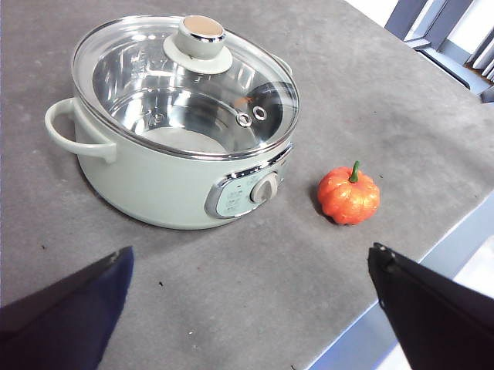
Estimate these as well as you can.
Tell me the sideways offset of the orange pumpkin relative to the end effector. I need it in cm. A rough figure will do. -> 12 centimeters to the right or so.
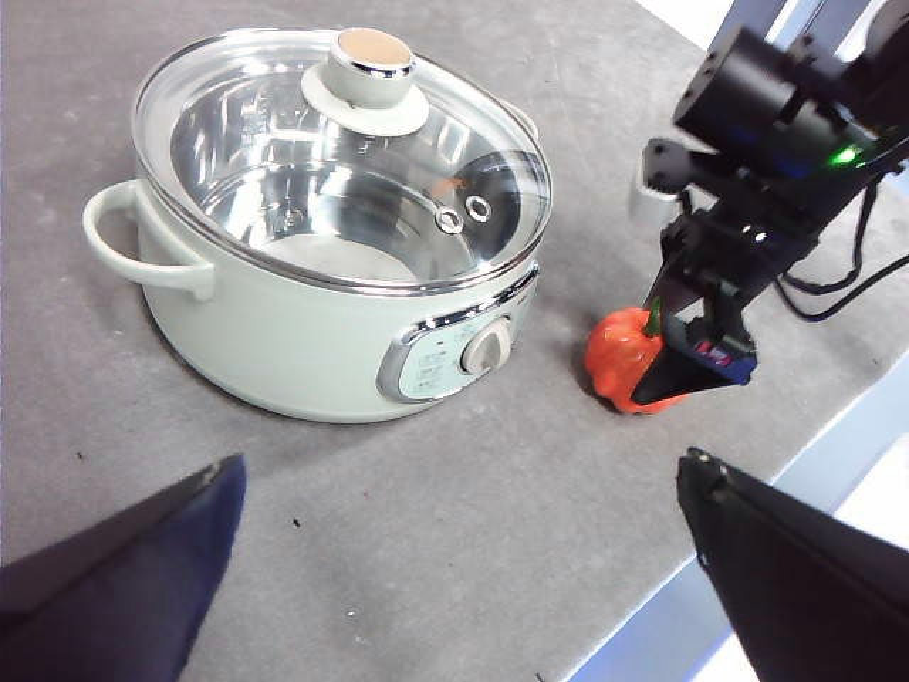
Tell me the sideways offset of the pot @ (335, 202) relative to the end effector. I need it in cm. A rough figure will do. -> 10 centimeters to the left or so.
